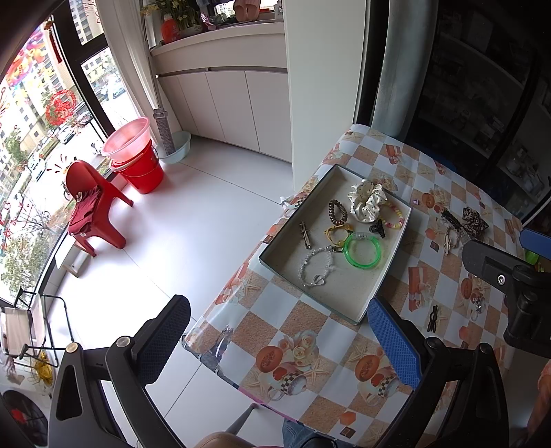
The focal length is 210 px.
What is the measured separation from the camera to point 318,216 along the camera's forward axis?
0.446 meters

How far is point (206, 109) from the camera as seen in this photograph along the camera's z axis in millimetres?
1154

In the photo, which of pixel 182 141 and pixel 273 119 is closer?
pixel 273 119

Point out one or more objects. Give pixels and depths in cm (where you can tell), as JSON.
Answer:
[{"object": "red plastic chair", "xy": [106, 217], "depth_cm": 99.5}, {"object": "window", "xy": [37, 137]}, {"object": "pink basin", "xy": [127, 139]}, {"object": "white floor", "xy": [193, 220], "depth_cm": 118.1}, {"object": "red bucket", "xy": [143, 172], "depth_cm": 116.9}]

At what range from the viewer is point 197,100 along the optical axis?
1.104 m

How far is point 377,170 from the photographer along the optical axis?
509 millimetres

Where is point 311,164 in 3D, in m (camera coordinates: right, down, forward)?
(0.156, -0.331, 0.954)

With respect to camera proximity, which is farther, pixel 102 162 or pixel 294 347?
pixel 102 162

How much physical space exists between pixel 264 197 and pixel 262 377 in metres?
1.006

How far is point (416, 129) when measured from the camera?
2.653 feet

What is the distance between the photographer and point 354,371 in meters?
0.304

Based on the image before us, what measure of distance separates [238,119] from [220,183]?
0.415 m

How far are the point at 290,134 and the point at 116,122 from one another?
52.76 inches

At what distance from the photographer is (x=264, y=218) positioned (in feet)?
3.764

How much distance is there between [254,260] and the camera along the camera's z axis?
16.59 inches

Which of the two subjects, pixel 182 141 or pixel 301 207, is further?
pixel 182 141

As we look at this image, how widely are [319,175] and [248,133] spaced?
0.861 m

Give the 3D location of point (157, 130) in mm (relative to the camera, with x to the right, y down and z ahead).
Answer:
(-909, -797, 1279)
